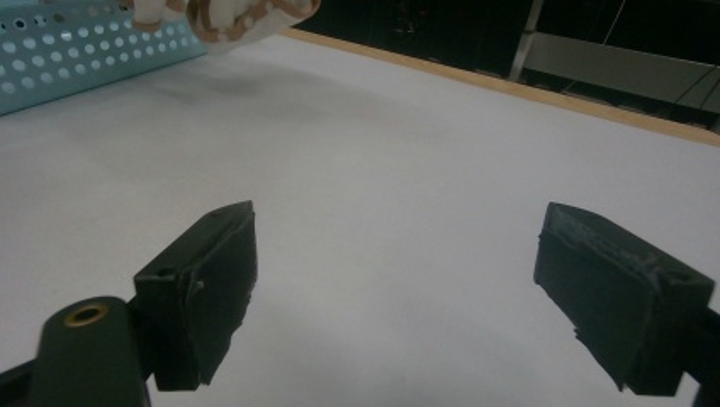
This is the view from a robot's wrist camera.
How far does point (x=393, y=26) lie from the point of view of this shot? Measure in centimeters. 182.7cm
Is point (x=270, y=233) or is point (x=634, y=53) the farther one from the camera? point (x=634, y=53)
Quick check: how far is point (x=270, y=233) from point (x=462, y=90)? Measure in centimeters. 29.5cm
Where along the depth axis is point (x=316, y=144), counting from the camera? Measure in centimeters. 31.5cm
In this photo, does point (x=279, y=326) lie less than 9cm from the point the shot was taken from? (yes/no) no
